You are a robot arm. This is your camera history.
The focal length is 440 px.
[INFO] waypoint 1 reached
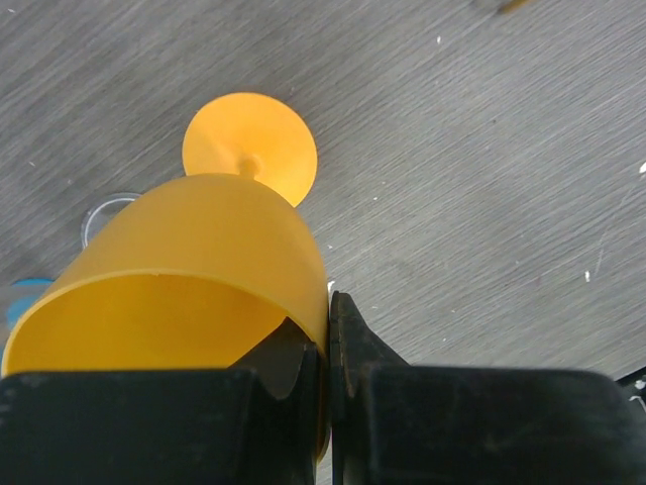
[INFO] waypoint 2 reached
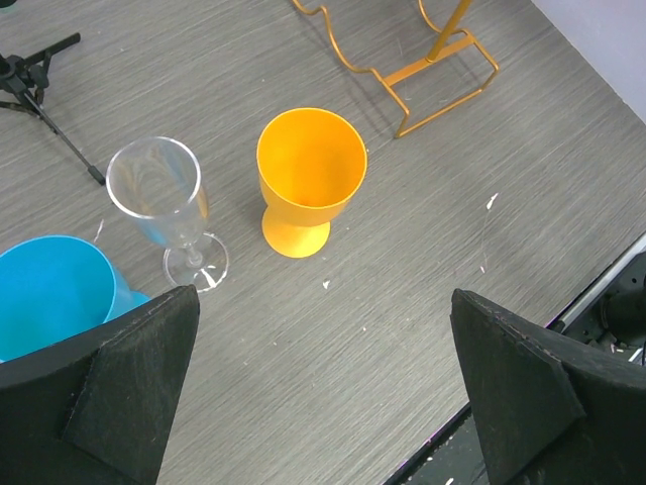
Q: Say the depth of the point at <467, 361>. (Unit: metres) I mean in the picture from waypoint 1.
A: It's about 0.328 m away.
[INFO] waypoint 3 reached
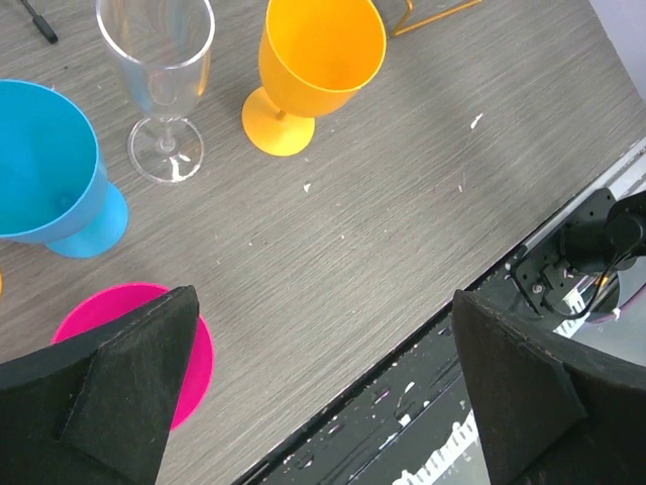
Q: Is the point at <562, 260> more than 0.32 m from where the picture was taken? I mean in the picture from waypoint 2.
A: Yep.
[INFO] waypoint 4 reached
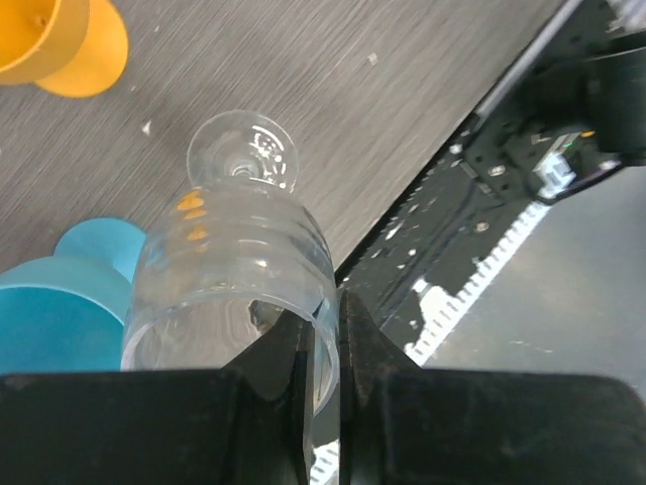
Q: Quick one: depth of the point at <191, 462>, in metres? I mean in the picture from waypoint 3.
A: That's 0.384 m.
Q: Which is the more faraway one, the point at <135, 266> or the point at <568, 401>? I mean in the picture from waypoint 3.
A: It would be the point at <135, 266>.
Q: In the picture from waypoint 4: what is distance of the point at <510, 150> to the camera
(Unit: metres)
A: The depth is 0.394 m.
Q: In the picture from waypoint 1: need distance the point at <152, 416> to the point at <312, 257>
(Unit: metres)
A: I'd say 0.097 m.
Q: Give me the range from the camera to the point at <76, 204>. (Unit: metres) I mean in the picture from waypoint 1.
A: Estimated at 0.291 m.
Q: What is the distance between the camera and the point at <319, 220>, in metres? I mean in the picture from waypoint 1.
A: The point at <319, 220> sits about 0.294 m away.
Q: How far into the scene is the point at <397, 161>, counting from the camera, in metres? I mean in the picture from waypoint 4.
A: The depth is 0.378 m.
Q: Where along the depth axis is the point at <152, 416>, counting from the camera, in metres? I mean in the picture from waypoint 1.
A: Close to 0.032 m.
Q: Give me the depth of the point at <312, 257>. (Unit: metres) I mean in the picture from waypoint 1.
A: Close to 0.128 m.
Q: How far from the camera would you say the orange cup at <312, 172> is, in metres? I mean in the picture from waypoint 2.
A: Close to 0.400 m.
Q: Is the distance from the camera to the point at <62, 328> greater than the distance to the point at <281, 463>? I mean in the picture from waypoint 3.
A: Nope.
